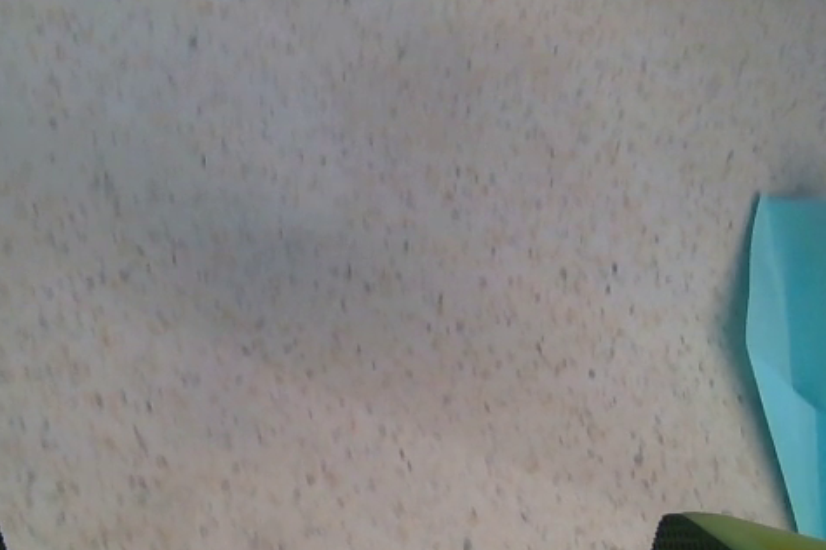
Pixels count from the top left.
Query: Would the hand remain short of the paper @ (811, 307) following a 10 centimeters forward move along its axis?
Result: yes
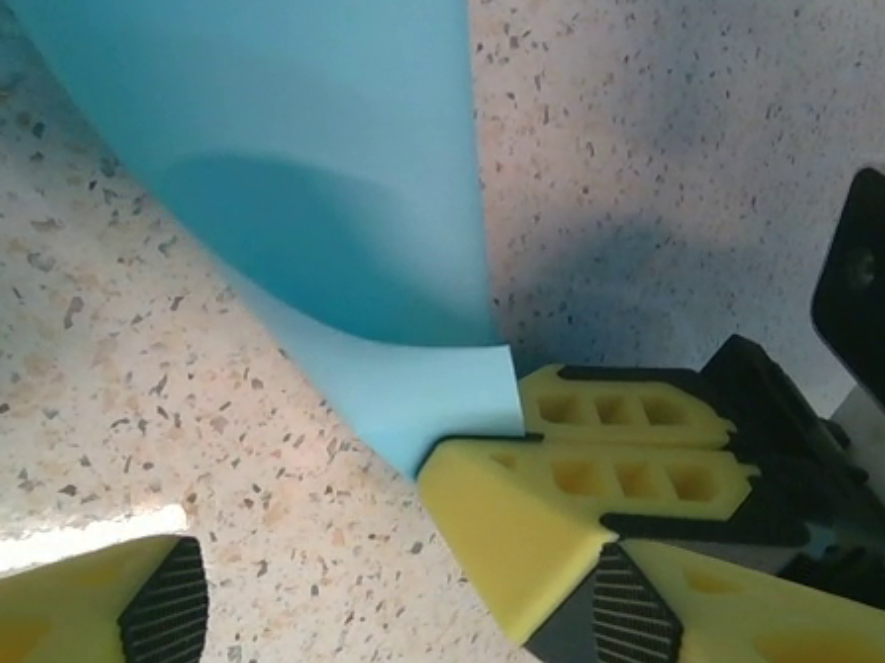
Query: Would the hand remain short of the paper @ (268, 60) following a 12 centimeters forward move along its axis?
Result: no
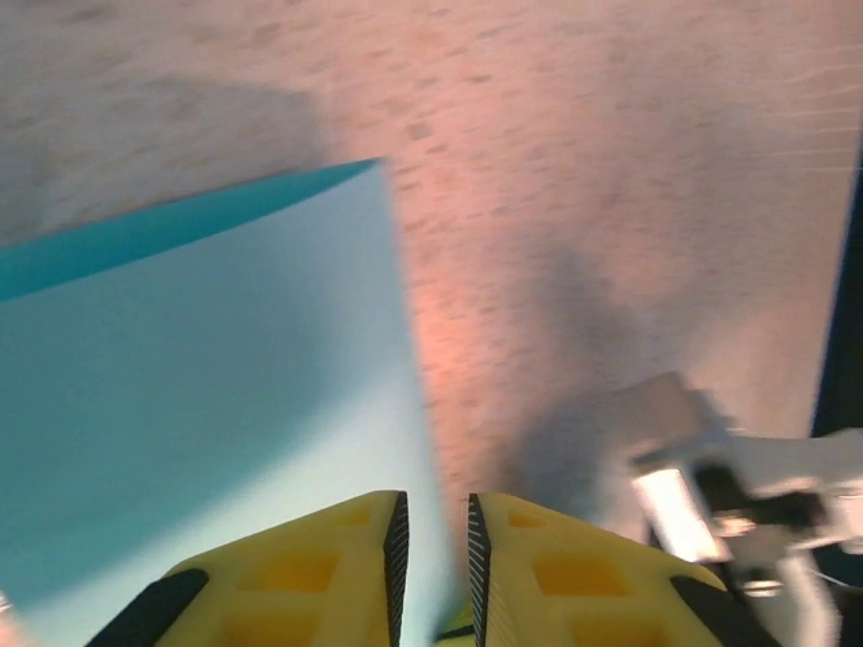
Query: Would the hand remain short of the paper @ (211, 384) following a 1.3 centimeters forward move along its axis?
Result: yes
